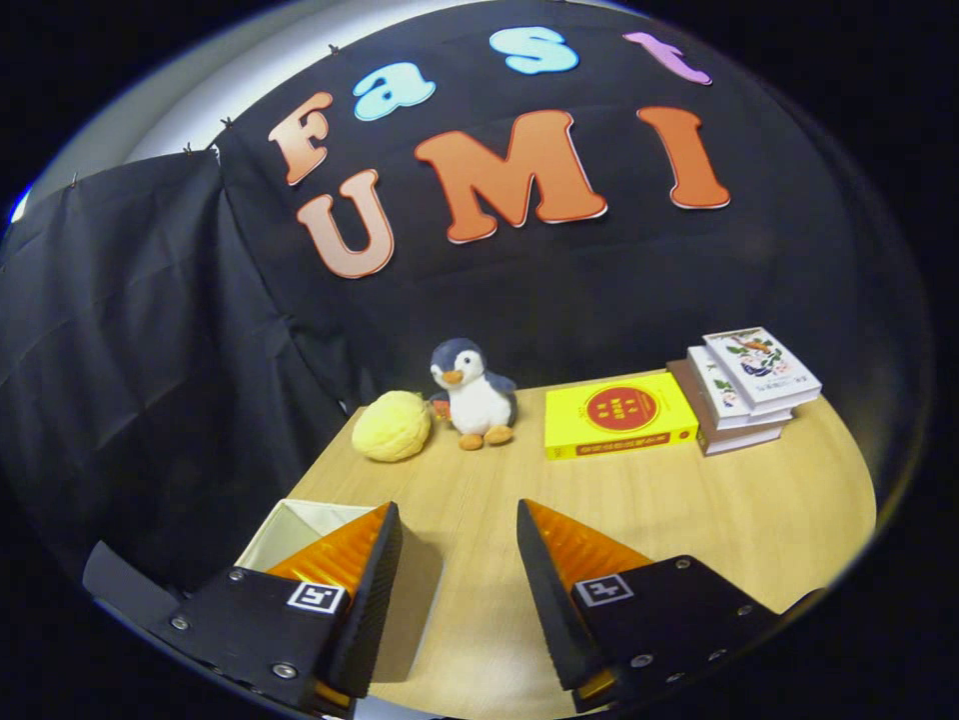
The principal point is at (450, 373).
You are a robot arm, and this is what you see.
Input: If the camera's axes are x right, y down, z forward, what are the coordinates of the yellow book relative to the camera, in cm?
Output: (28.9, 8.4, 51.4)
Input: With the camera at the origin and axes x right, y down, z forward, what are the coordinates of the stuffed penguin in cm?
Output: (4.2, 4.7, 59.7)
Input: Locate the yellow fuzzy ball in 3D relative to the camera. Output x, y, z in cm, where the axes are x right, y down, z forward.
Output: (-11.5, 11.7, 61.2)
